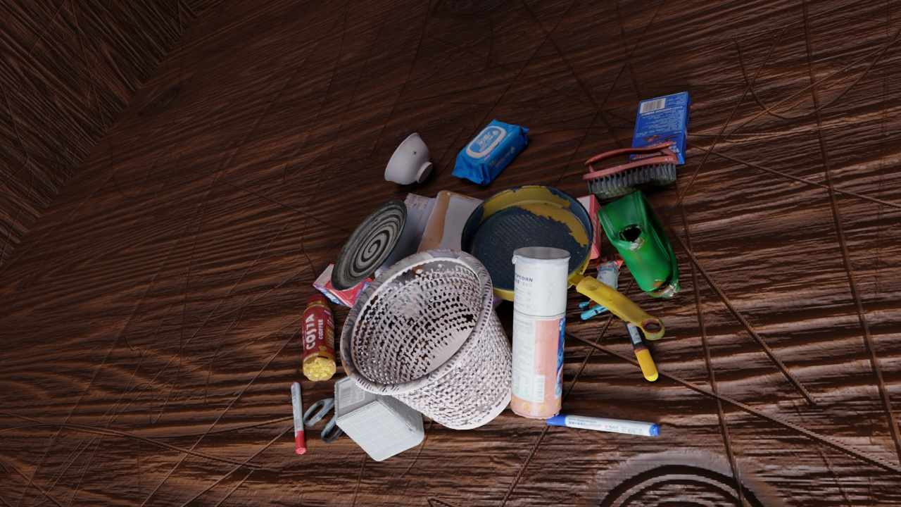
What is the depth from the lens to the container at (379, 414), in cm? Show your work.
Edges: (334, 390), (424, 438)
Actual span parallel to the image plane ≈ 15.0 cm
Span in the image = √((424 - 334)² + (438 - 390)²) = 102 px
Focal length ≈ 650 px
Distance from the camera = focal length · actual span / span in the image = 650 · 15.0 / 102 = 95.6 cm
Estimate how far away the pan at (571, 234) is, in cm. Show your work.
Edges: (534, 185), (648, 339)
Actual span parallel to the image plane ≈ 27.1 cm
Span in the image = √((648 - 534)² + (339 - 185)²) = 192 px
Distance from the camera = focal length · actual span / span in the image = 650 · 27.1 / 192 = 91.7 cm
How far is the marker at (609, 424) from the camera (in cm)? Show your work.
Edges: (547, 419), (660, 430)
Actual span parallel to the image plane ≈ 14.4 cm
Span in the image = √((660 - 547)² + (430 - 419)²) = 114 px
Distance from the camera = focal length · actual span / span in the image = 650 · 14.4 / 114 = 82.1 cm
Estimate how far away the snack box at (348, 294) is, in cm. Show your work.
Edges: (324, 270), (359, 296)
Actual span parallel to the image plane ≈ 7.9 cm
Span in the image = √((359 - 324)² + (296 - 270)²) = 44 px
Distance from the camera = focal length · actual span / span in the image = 650 · 7.9 / 44 = 116.7 cm
